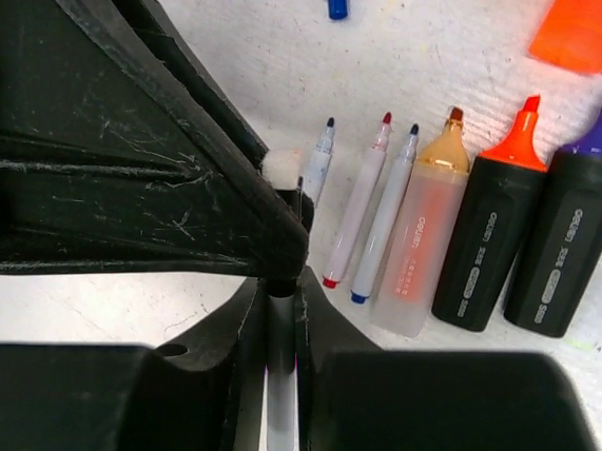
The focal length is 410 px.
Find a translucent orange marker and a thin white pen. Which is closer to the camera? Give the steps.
Translucent orange marker: at (423, 233), depth ≈ 17.9 cm
Thin white pen: at (279, 391), depth ≈ 12.5 cm
Compare the depths: 12.5 < 17.9
Answer: thin white pen
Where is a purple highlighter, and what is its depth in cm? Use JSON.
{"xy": [571, 233], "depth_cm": 15.7}
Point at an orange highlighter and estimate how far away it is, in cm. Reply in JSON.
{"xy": [491, 228], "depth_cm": 16.7}
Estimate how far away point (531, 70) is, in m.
0.168
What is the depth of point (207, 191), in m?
0.091
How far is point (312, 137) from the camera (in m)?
0.208
